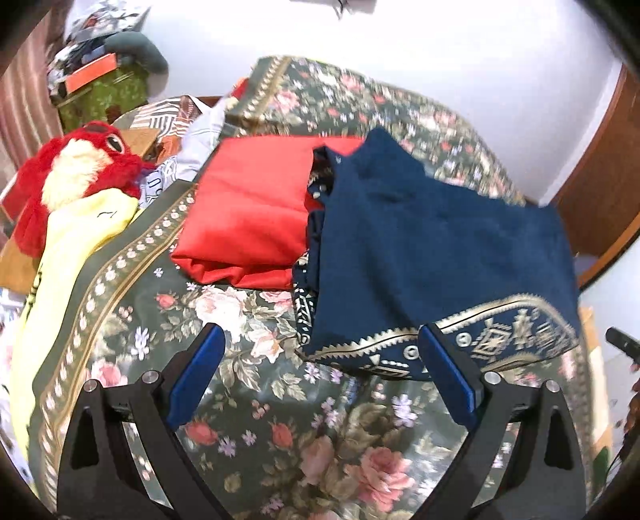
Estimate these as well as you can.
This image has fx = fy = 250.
Q: Could you figure out which of point x=414, y=78 and point x=369, y=224 is farther away?
A: point x=414, y=78
Q: How much is the distance from point x=190, y=175 to point x=369, y=224? Use mm. Digits only.
A: 288
Q: From the camera, how far is point x=190, y=175? Use mm. Digits only.
A: 323
